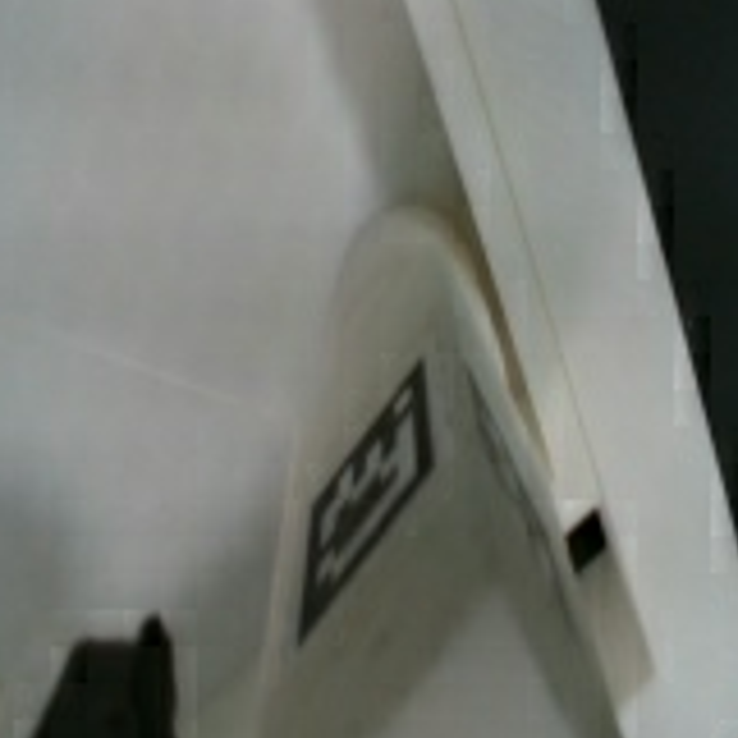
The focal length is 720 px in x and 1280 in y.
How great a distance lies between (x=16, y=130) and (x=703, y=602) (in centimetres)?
14.7

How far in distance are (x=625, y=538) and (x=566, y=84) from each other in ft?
0.169

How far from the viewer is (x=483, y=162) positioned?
125 mm

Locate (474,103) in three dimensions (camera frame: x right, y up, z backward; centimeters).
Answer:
(1.8, 2.6, -12.3)

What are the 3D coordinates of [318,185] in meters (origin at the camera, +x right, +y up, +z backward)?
(-0.011, 0.022, -0.153)

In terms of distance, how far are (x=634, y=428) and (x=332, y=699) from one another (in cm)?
8.1

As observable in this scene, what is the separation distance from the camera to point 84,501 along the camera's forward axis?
16.5 centimetres

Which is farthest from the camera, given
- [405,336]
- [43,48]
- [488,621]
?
[43,48]

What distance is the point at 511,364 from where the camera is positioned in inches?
5.40

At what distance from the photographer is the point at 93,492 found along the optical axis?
0.540 feet

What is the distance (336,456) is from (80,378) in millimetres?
75

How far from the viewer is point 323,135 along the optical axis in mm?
151

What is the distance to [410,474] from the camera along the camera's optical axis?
87mm

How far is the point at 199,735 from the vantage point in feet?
0.552

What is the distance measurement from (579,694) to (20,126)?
0.127 metres

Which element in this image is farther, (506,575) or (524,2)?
(524,2)

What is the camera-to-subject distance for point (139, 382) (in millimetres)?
160

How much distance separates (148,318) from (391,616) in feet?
0.323

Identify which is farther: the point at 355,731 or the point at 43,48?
the point at 43,48

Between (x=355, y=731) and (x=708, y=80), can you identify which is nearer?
(x=355, y=731)

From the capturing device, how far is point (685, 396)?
13.3cm

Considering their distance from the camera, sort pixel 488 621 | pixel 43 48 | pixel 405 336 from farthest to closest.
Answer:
pixel 43 48
pixel 405 336
pixel 488 621

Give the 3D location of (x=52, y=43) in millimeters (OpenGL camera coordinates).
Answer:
(-62, 36, -147)
